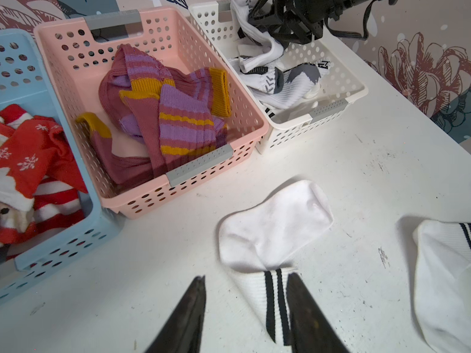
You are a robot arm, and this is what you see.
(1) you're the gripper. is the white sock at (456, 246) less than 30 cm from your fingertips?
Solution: no
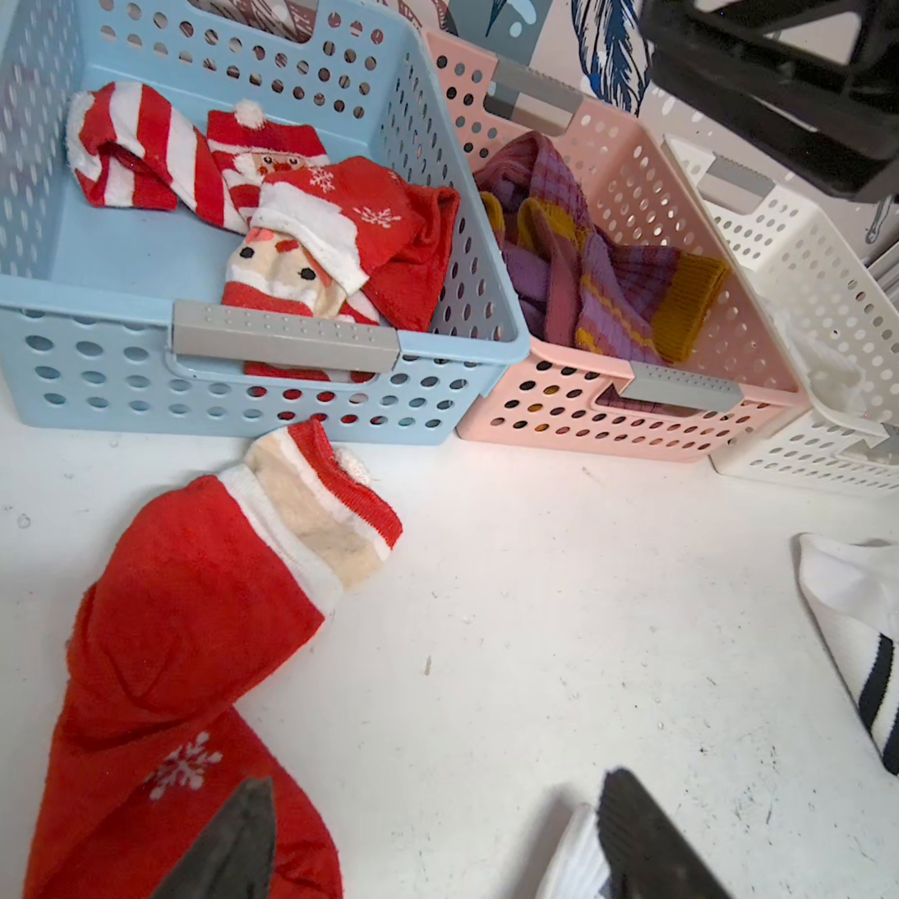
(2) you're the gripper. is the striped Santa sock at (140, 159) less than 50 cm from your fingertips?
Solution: yes
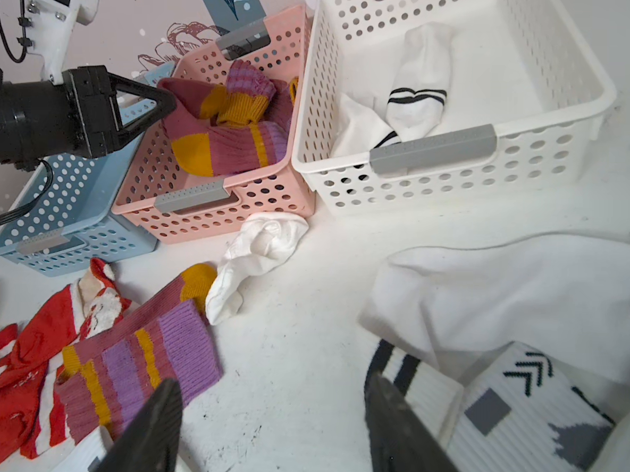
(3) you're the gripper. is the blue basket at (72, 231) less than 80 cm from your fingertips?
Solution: yes
